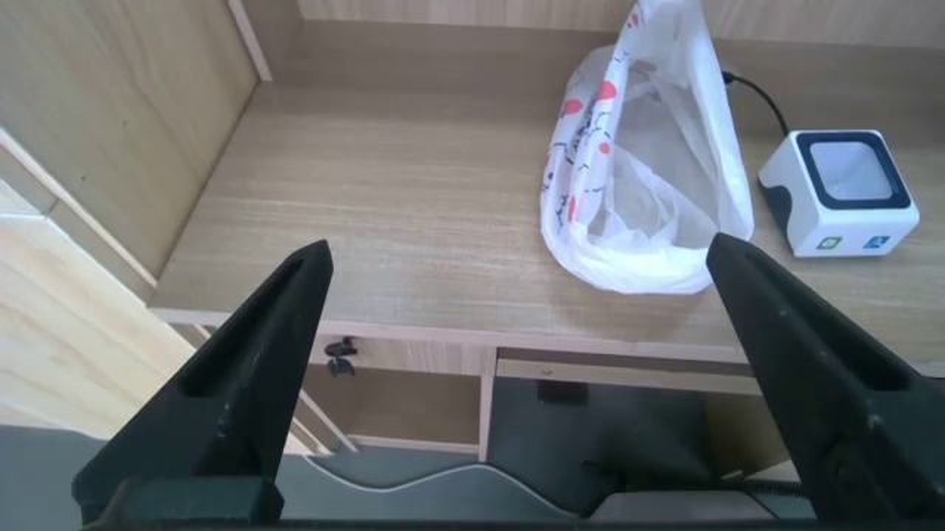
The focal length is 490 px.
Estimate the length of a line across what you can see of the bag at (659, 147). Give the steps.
Physical size ≈ 17.2 cm
Endpoints: (548, 147), (739, 147)
Size in the image = 739 − 548 = 191 px
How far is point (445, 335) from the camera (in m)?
0.436
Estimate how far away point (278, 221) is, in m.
0.490
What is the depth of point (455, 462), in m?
1.050
